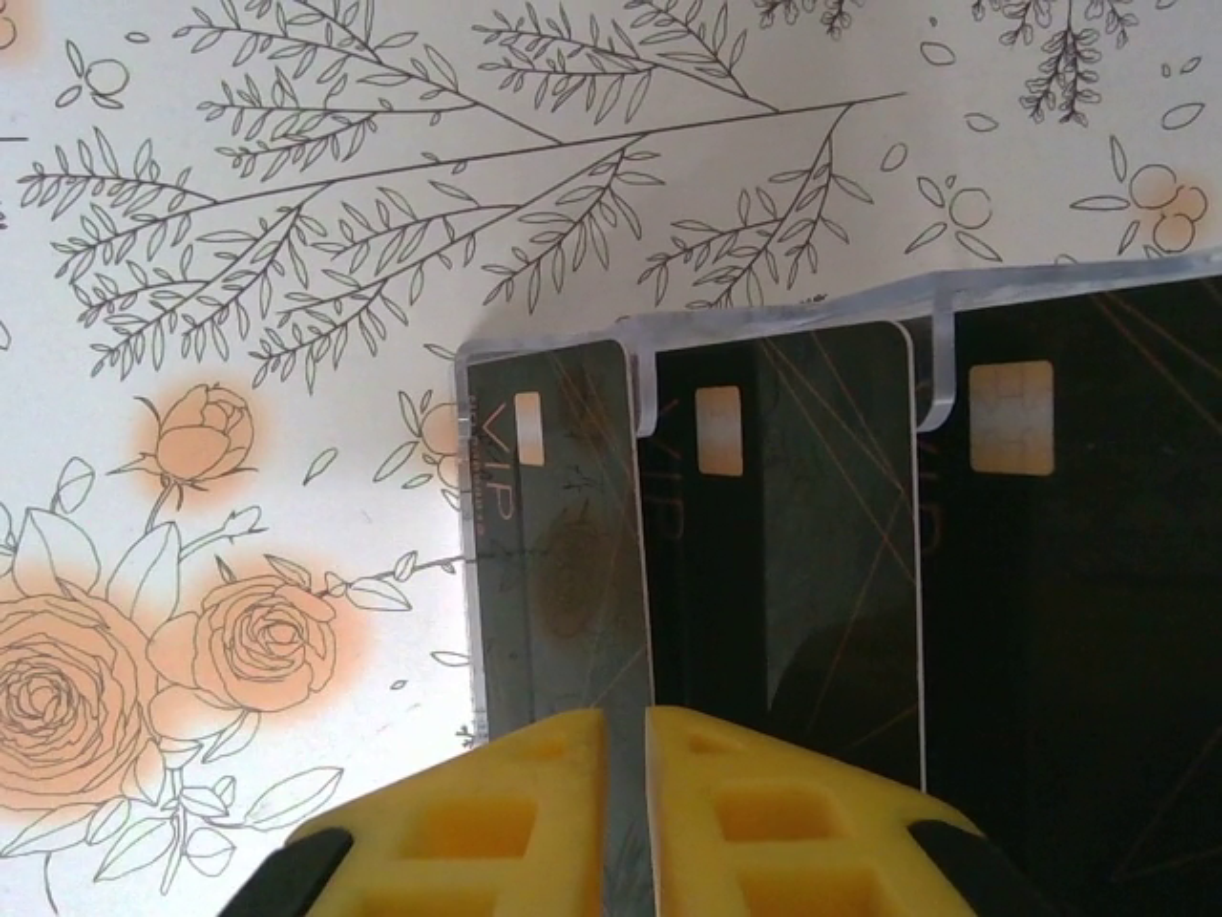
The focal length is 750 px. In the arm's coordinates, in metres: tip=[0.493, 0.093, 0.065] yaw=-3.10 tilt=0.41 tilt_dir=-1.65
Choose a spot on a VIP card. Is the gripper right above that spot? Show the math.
VIP card: pixel (554, 554)
Going straight down, the gripper lands at: (609, 635)
Offset right in the image ≈ -0.009 m
Offset up in the image ≈ 0.019 m
Image right, in the arm's axes = (cos(yaw), sin(yaw)) = (cos(-3.10), sin(-3.10)) = (-0.999, -0.042)
Image up, in the arm's axes = (-sin(yaw), cos(yaw)) = (0.042, -0.999)
Move = offset right × image right + offset up × image up = -0.009 × (-0.999, -0.042) + 0.019 × (0.042, -0.999) = (0.010, -0.019) m
New position = tip + move = (0.493, 0.093) + (0.010, -0.019) = (0.503, 0.074) m
Length of the move = √(0.010² + (-0.019)²) = 0.021 m
Lined up (within 0.02 m)? 0.021 ≥ 0.02, so no
